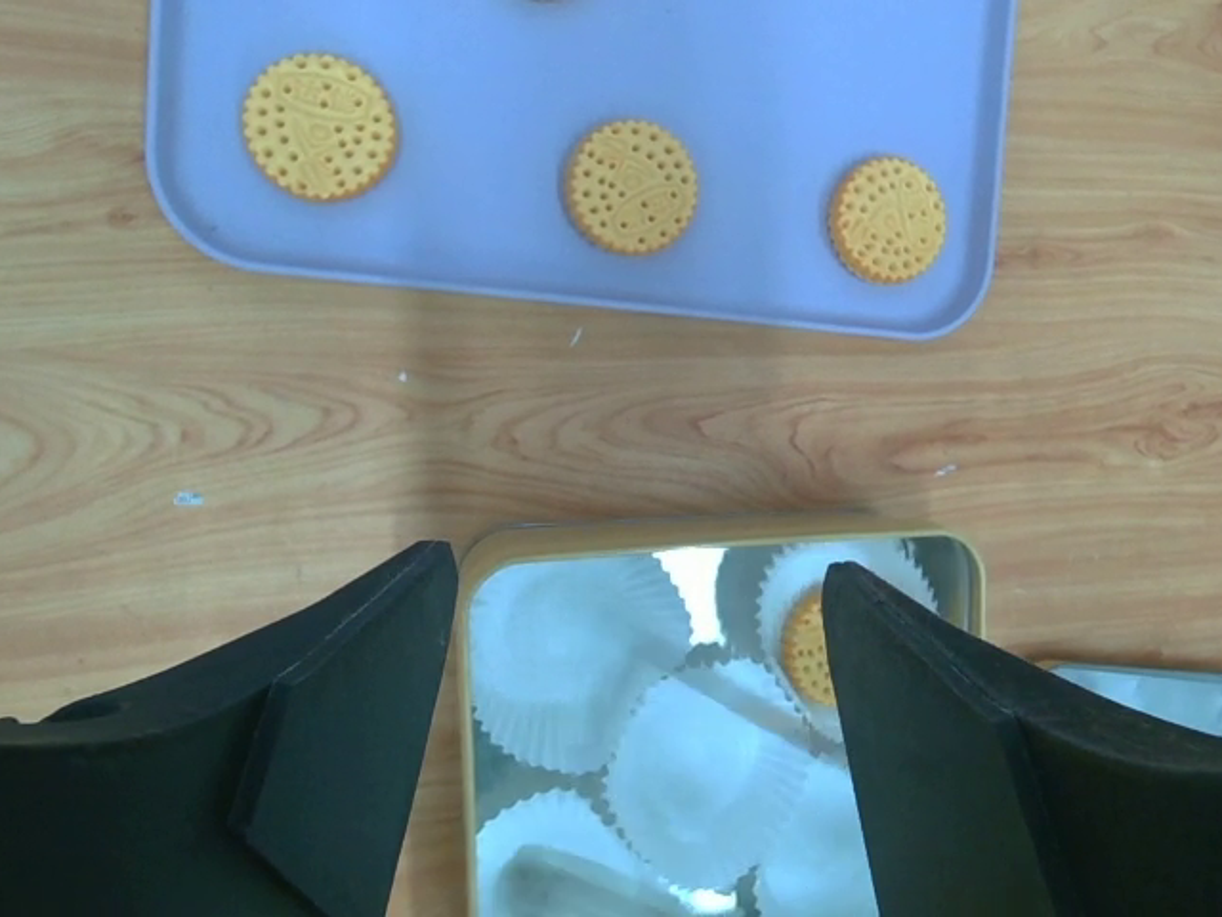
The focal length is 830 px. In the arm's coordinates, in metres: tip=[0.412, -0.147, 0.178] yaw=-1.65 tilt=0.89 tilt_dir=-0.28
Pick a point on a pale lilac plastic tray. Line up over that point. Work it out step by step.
Pale lilac plastic tray: pixel (795, 86)
Where the gripper would land: (536, 512)
Offset right in the picture ≈ 0.094 m
Offset up in the picture ≈ 0.165 m
Picture right, in the arm's axes = (cos(yaw), sin(yaw)) = (cos(-1.65), sin(-1.65)) = (-0.079, -0.997)
Picture up, in the arm's axes = (-sin(yaw), cos(yaw)) = (0.997, -0.079)
Move = offset right · picture right + offset up · picture up = 0.094 · (-0.079, -0.997) + 0.165 · (0.997, -0.079) = (0.157, -0.107) m
Goal = tip + move = (0.412, -0.147) + (0.157, -0.107) = (0.569, -0.254) m
Length of the move = √(0.157² + (-0.107)²) = 0.190 m
Lined up before moving (within 0.02 m)? 0.190 ≥ 0.02, so no
